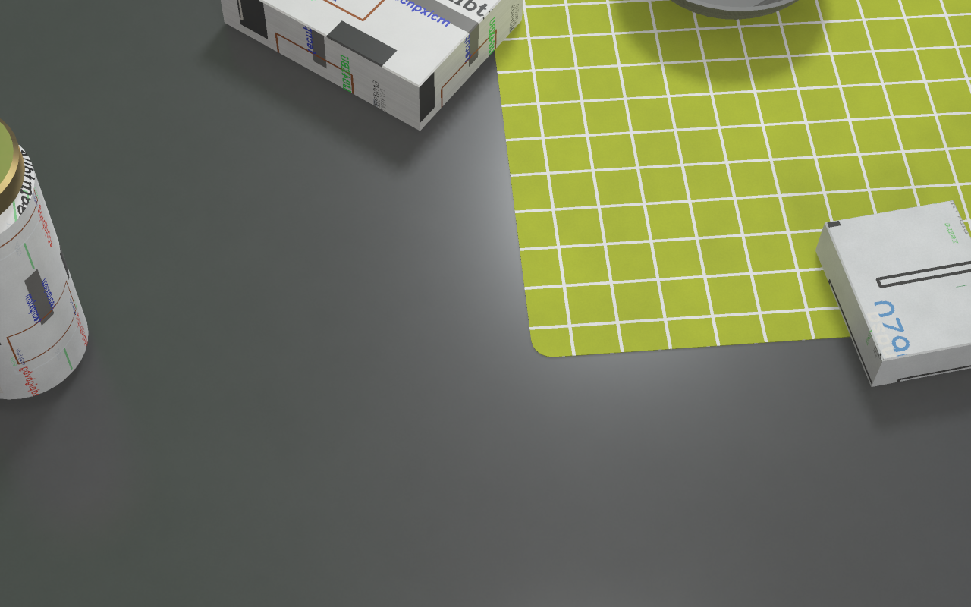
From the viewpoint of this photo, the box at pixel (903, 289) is 807 mm away.
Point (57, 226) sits 851 mm from the camera.
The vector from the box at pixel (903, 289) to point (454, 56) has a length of 269 mm.
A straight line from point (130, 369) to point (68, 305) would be 53 mm long.
